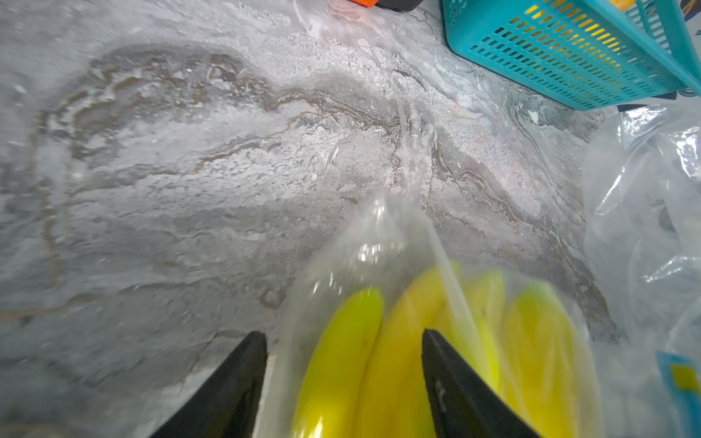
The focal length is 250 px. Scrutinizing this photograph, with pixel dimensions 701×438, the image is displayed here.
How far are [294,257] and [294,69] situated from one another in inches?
5.07

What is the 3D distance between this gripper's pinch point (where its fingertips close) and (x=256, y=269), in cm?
7.4

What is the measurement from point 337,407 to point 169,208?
0.127 metres

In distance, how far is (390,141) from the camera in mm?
207

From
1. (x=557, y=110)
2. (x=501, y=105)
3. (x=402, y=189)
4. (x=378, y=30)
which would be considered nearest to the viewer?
(x=402, y=189)

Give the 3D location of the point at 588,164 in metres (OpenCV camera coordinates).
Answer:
(0.347, -0.056, 0.349)

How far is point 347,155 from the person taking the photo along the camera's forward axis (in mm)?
187

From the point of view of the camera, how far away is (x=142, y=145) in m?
0.133

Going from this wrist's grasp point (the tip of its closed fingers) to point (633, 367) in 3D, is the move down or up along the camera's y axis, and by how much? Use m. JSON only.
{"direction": "down", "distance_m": 0.132}

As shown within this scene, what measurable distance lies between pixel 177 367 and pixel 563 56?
0.405m

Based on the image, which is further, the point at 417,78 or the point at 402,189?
the point at 417,78

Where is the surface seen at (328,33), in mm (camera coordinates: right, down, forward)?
(-14, -134, 202)

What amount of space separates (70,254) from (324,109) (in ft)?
0.526

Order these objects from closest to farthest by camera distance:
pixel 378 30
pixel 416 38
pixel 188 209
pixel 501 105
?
pixel 188 209
pixel 378 30
pixel 416 38
pixel 501 105

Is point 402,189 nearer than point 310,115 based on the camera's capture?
No

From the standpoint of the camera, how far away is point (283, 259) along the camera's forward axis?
15.2 centimetres

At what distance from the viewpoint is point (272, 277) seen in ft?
0.484

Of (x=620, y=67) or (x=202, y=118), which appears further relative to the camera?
(x=620, y=67)

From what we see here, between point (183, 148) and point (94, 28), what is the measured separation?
0.076 metres

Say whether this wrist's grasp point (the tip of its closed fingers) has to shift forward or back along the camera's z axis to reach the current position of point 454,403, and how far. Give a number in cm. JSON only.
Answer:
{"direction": "back", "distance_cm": 2.4}

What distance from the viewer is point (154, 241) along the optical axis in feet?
0.417

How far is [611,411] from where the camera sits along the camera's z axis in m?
0.262

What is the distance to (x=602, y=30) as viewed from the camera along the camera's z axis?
221 mm

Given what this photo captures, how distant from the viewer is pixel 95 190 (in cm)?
12.1

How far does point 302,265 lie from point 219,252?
4.8 cm

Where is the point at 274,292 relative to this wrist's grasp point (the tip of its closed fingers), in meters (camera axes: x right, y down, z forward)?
(-0.043, -0.003, 0.051)

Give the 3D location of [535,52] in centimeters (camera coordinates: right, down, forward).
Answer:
(19.8, -15.0, 25.4)
